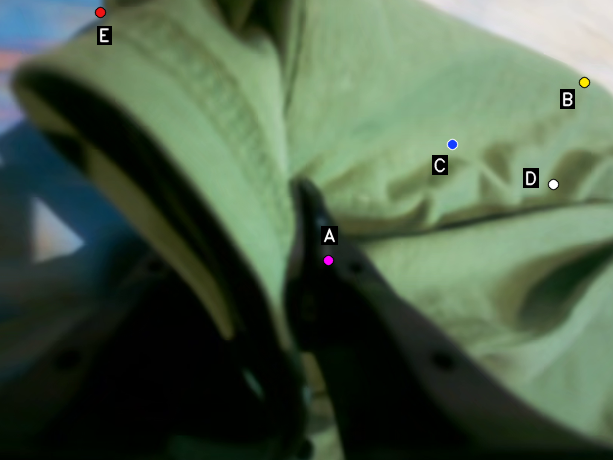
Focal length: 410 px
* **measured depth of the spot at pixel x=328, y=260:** 90mm
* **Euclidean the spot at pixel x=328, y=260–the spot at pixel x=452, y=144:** 90mm
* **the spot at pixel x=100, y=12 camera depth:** 100mm
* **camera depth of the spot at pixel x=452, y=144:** 156mm
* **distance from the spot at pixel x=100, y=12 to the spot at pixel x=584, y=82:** 193mm
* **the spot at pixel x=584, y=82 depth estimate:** 186mm
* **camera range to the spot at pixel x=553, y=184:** 183mm
